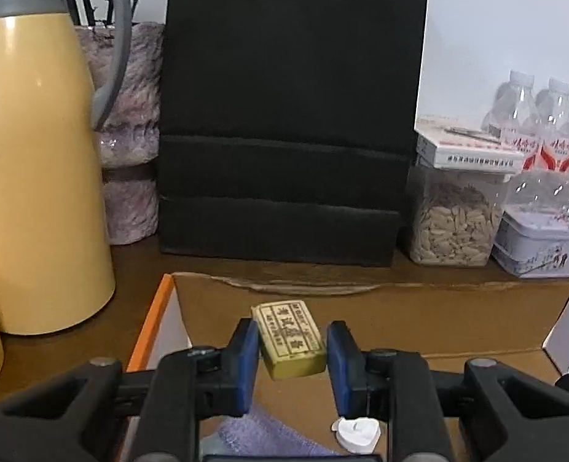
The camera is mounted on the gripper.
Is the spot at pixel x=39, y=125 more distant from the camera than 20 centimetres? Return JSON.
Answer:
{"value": true}
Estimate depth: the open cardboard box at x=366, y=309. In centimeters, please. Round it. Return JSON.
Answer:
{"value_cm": 32}
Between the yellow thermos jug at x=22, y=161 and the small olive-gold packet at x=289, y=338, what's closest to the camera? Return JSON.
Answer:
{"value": "small olive-gold packet"}
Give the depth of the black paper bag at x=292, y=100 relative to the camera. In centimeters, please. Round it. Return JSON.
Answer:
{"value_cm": 43}
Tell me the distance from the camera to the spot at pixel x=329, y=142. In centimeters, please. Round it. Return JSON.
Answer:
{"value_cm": 44}
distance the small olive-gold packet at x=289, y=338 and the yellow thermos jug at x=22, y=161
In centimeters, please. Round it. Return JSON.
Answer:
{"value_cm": 25}
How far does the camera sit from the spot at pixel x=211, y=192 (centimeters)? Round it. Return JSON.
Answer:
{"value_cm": 46}
